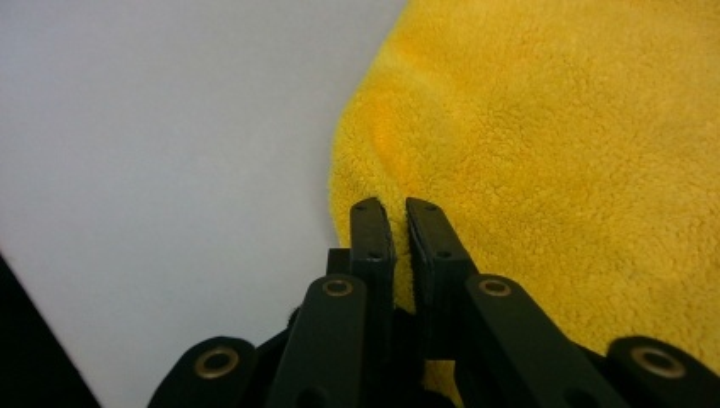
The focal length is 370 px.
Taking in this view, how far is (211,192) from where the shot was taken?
0.140 metres

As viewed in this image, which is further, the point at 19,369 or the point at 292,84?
the point at 292,84

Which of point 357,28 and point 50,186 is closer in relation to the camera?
point 50,186

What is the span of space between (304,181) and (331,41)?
0.234ft

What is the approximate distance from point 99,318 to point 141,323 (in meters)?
0.015

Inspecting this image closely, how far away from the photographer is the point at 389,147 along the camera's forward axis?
0.129 metres

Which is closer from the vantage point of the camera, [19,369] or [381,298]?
[381,298]

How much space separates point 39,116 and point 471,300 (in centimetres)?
19.1

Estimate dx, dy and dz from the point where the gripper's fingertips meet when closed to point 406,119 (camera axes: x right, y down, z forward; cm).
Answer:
(0.9, -3.7, 2.3)

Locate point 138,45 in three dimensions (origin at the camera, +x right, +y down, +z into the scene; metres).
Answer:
(-0.104, -0.075, 0.173)

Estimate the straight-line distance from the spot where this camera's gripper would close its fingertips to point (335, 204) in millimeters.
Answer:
21

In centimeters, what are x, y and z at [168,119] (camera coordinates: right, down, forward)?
(-8.0, -3.5, 15.5)

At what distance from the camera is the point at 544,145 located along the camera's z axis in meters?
0.125

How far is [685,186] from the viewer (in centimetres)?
11.0

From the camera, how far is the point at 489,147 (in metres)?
0.126

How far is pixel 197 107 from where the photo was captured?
0.157 m

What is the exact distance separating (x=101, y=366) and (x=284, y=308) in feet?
0.199

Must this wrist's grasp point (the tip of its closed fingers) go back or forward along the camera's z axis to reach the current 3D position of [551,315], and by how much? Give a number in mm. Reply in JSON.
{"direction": "back", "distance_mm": 18}

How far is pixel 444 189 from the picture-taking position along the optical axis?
0.118 m

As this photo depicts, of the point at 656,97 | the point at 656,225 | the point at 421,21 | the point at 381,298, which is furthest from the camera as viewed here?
the point at 421,21

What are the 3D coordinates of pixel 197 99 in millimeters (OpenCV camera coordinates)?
(-69, -45, 158)

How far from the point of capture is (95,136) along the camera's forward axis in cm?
15.3

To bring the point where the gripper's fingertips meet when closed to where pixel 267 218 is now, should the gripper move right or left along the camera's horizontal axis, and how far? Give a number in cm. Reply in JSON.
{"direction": "left", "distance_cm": 4.2}

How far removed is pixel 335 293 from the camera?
68mm

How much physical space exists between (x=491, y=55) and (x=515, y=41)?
0.013 metres

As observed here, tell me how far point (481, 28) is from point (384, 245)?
0.417ft

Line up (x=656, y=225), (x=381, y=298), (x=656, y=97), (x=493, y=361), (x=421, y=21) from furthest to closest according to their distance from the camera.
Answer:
(x=421, y=21)
(x=656, y=97)
(x=656, y=225)
(x=381, y=298)
(x=493, y=361)
